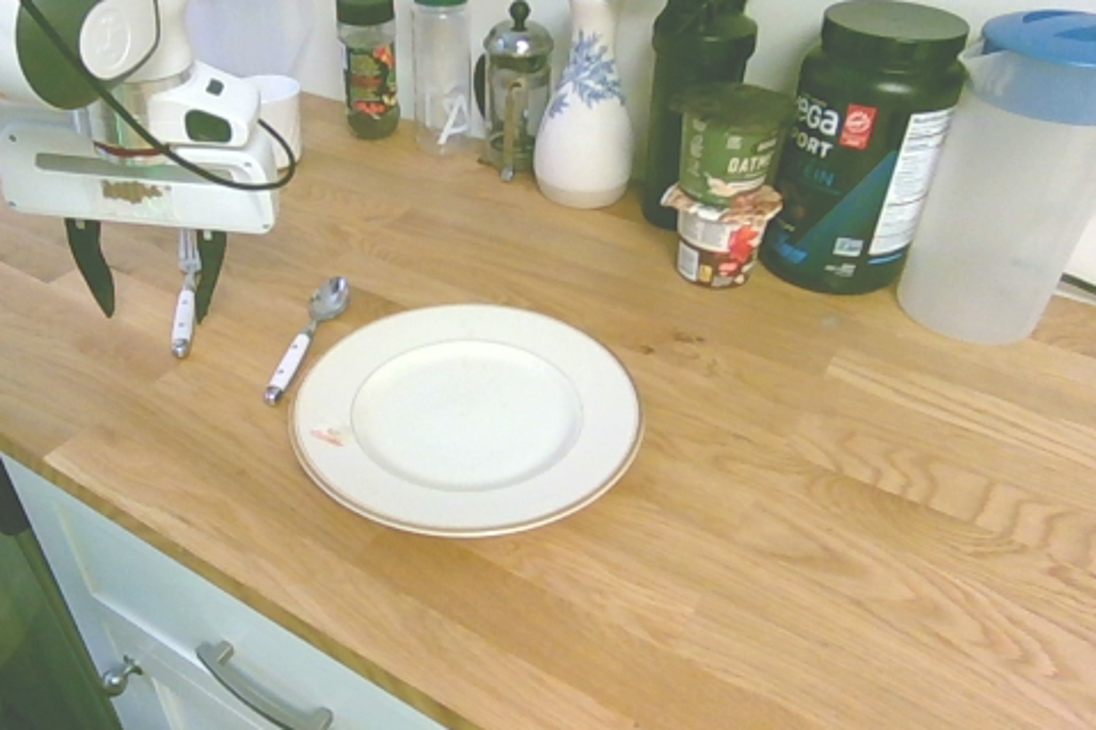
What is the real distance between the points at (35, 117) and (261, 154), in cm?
15.7
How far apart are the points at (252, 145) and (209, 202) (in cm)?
5.7
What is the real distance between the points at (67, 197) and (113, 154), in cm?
6.3
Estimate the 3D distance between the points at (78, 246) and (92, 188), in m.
0.060
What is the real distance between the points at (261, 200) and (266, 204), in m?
0.005
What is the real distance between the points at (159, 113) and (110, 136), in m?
0.037
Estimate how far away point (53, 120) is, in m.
0.636
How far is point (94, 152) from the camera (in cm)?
64.4
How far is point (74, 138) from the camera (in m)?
0.636
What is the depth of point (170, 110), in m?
0.605
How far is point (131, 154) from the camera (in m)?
0.631
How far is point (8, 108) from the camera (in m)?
0.636
